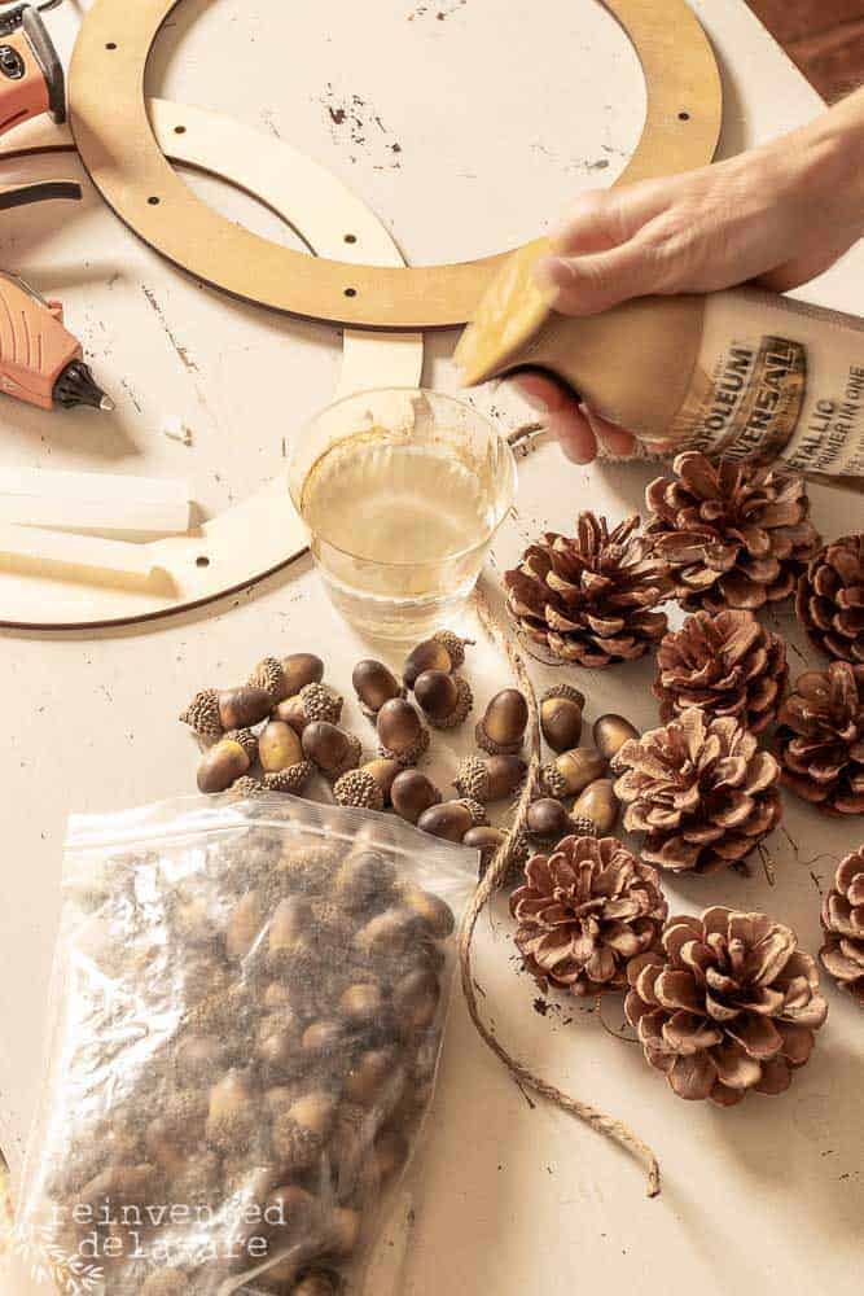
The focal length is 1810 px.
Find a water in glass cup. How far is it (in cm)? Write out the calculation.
Pixel: (402, 506)
Edges: (399, 638), (402, 389)
Apparent size = sqrt((402 - 399)^2 + (638 - 389)^2) = 249 px
Physical size: about 8.9 cm
Distance from the camera = focal length * physical size / apparent size = 1810 * 8.9 / 249 = 64.7 cm
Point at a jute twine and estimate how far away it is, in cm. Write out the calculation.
Pixel: (485, 897)
Edges: (479, 591), (650, 1192)
Apparent size = sqrt((650 - 479)^2 + (1192 - 591)^2) = 625 px
Physical size: about 19.7 cm
Distance from the camera = focal length * physical size / apparent size = 1810 * 19.7 / 625 = 57.1 cm
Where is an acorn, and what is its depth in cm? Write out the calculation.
Pixel: (226, 709)
Edges: (181, 719), (271, 700)
Apparent size = sqrt((271 - 181)^2 + (719 - 700)^2) = 92 px
Physical size: about 3.2 cm
Distance from the camera = focal length * physical size / apparent size = 1810 * 3.2 / 92 = 63.0 cm
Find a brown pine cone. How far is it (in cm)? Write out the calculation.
Pixel: (726, 1005)
Edges: (648, 953), (803, 1062)
Apparent size = sqrt((803 - 648)^2 + (1062 - 953)^2) = 189 px
Physical size: about 5.7 cm
Distance from the camera = focal length * physical size / apparent size = 1810 * 5.7 / 189 = 54.6 cm
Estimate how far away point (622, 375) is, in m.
0.558
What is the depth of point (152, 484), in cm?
68.7
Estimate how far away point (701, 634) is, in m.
0.612
